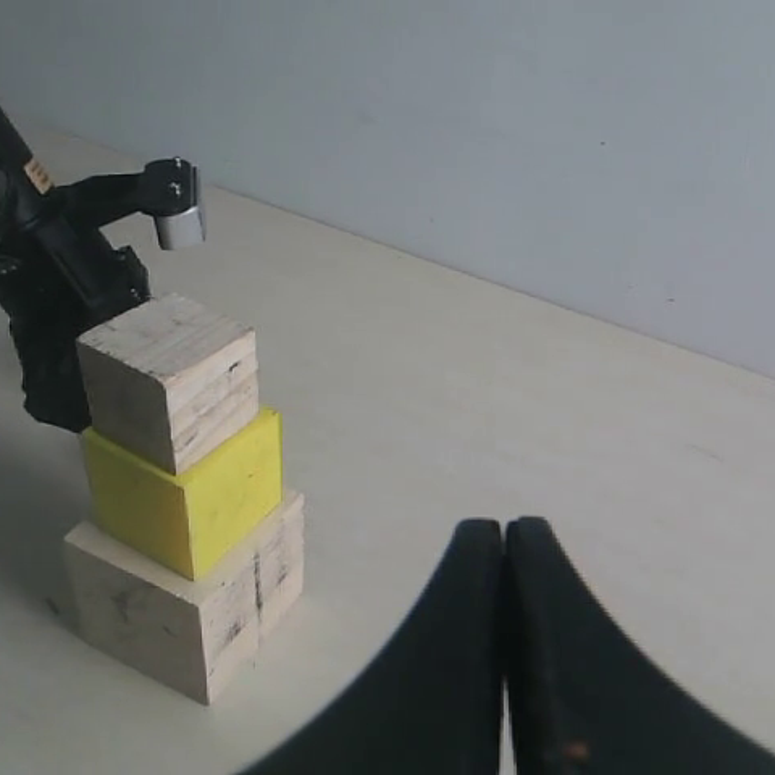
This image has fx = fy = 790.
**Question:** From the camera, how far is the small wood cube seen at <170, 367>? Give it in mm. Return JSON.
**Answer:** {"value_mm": 314}

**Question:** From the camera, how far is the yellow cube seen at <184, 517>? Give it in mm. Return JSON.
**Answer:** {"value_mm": 342}

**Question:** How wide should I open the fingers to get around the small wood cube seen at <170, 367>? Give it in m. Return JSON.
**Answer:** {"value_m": 0.076}

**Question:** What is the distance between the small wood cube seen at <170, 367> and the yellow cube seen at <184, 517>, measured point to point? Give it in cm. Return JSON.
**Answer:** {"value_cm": 7.0}

